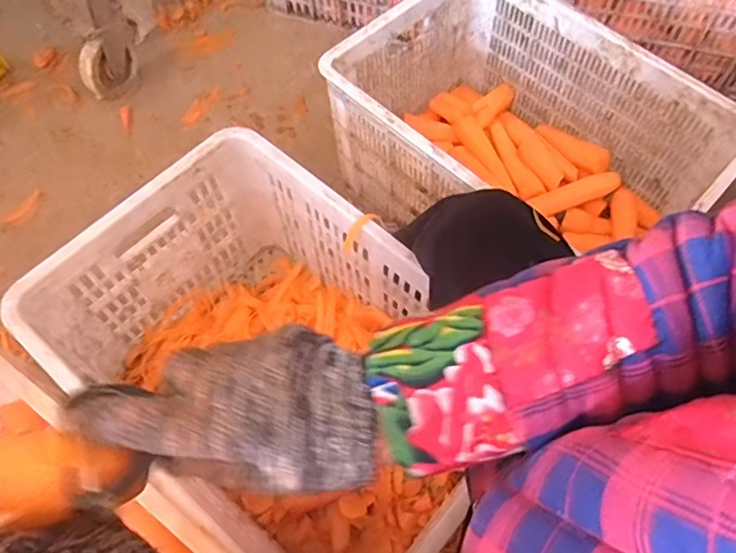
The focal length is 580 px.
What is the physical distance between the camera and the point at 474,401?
274 mm

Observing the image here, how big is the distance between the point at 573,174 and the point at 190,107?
73.4 cm

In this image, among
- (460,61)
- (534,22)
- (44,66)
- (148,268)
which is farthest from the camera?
(44,66)

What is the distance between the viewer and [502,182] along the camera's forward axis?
37.49 inches

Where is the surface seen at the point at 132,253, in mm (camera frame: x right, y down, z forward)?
(-298, -29, 764)

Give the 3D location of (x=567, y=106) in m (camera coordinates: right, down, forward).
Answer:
(0.345, -0.292, 0.973)

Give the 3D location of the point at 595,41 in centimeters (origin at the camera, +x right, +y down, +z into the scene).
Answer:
(34.2, -35.1, 84.4)

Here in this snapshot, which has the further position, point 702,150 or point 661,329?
point 702,150

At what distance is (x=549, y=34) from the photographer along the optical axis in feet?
2.96

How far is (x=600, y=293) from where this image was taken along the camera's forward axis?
27.4 cm

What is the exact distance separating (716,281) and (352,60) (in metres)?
0.70

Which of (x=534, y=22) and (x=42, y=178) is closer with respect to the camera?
(x=534, y=22)

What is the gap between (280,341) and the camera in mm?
291

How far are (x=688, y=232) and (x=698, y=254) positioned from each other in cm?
1.7

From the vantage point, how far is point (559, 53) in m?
0.91

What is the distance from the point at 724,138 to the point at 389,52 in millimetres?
510

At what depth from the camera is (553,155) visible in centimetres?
97.0

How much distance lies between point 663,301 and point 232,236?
0.73 metres

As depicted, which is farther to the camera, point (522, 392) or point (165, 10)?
point (165, 10)

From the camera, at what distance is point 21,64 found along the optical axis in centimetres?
128.0

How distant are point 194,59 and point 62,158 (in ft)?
1.08

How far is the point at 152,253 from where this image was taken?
78.8 centimetres

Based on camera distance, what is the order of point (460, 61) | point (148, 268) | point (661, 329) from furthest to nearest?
point (460, 61), point (148, 268), point (661, 329)
